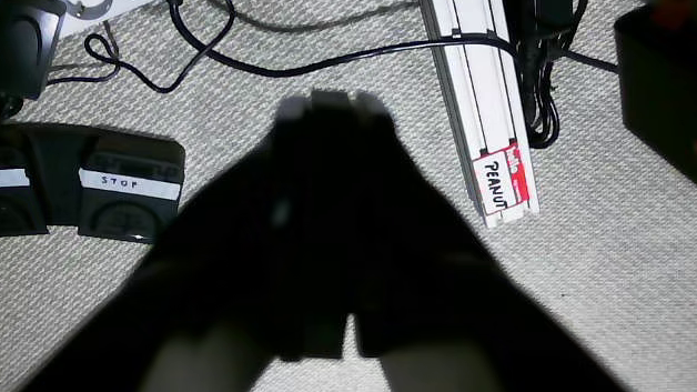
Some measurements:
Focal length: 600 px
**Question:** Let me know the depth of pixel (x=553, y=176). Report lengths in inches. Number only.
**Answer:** 29.4

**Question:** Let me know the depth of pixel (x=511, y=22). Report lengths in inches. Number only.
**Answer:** 22.0

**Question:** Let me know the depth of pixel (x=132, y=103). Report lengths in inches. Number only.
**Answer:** 23.3

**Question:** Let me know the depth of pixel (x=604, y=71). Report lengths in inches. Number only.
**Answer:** 26.7

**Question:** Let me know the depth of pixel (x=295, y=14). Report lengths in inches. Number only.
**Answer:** 22.3

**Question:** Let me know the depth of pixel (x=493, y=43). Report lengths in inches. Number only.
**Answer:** 22.2

